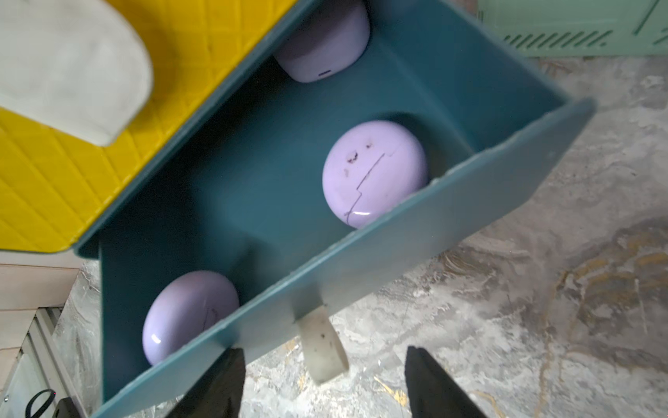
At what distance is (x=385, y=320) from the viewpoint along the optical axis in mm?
197

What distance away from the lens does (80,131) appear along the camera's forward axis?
0.251ft

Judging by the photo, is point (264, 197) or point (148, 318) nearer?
point (148, 318)

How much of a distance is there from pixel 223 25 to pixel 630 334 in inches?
9.06

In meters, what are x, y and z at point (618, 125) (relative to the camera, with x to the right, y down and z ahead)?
(0.174, -0.048, 0.166)

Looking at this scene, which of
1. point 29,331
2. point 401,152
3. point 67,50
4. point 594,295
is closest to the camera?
point 67,50

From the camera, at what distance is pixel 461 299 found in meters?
0.18

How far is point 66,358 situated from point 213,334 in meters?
0.51

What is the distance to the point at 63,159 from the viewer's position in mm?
89

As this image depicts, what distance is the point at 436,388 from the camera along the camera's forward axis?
7.4cm

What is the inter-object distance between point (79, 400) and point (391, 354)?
445 millimetres

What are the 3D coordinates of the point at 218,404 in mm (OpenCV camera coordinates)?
(-34, 53, 74)

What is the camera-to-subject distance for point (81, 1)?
0.06 meters

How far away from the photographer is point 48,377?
393mm

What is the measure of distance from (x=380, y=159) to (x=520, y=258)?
0.411ft

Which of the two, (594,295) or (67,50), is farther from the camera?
(594,295)

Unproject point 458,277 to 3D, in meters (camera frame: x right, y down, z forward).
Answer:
(0.085, 0.044, 0.182)

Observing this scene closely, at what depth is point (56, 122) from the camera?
0.07m

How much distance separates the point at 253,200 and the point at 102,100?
0.318 feet

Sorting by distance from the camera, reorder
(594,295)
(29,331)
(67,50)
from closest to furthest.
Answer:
(67,50), (594,295), (29,331)

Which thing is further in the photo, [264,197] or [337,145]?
[264,197]

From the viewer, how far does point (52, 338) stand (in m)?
0.42

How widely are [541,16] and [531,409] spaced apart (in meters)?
0.22
